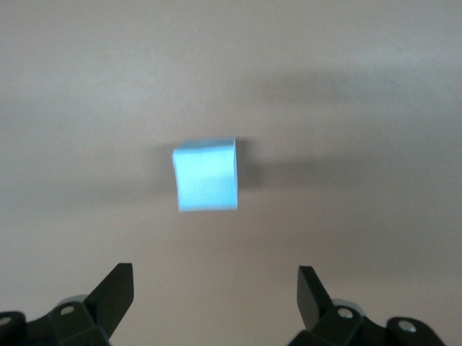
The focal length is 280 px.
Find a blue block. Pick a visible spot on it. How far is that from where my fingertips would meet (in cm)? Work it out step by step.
Where the fingertips would meet: at (215, 281), depth ≈ 16.4 cm
Blue block: at (206, 174), depth ≈ 26.9 cm
Forward = object depth − fingertip depth = 26.9 − 16.4 = 10.5 cm
Right of the fingertips ≈ -1.5 cm
Down from the fingertips ≈ -6.4 cm
Distance = √(forward² + right² + down²) = √(10.5² + (-1.5)² + (-6.4)²) = 12.4 cm
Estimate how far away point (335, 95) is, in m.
0.302
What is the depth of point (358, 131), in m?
0.313
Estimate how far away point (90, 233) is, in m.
0.352
